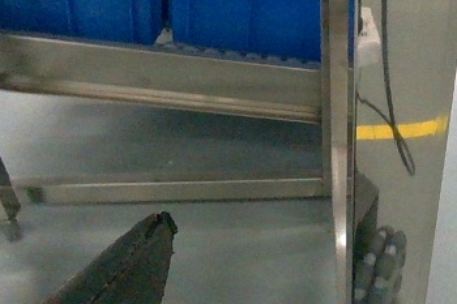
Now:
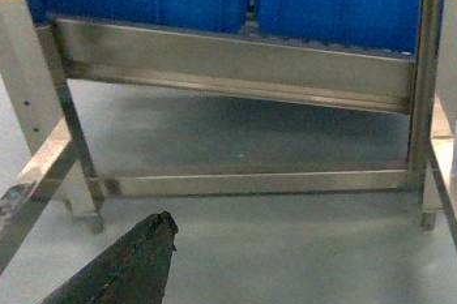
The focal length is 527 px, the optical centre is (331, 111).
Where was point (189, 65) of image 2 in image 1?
[101, 76]
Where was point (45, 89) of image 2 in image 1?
out of view
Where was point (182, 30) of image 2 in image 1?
[91, 41]
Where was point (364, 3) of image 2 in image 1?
[276, 13]
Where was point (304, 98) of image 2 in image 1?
[219, 107]
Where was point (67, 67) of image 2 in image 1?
out of view
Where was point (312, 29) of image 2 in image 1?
[226, 39]
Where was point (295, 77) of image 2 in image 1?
[208, 87]
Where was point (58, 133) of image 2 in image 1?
out of view
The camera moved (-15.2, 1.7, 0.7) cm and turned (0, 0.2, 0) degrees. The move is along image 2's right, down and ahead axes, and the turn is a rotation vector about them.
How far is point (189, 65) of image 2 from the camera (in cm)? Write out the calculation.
In image 1: (101, 76)
Lens distortion: small
Without the rotation = (101, 76) rotated by (0, -0.2, 0) degrees = (99, 76)
Shift in x = 99 - 189 = -90 px
Pixels from centre = 99 - 331 = -232 px
Depth = (focal length × move right - pixels from centre × move ahead) / shift = (527 × (-15.2) - (-232) × 0.7) / (-90) = (-8010.4 - (-162.4)) / (-90) = -7848 / (-90) = 87.2 cm
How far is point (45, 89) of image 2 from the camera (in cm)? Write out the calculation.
In image 1: out of view, so can't triangulate
Estimated depth ≈ 75.1 cm
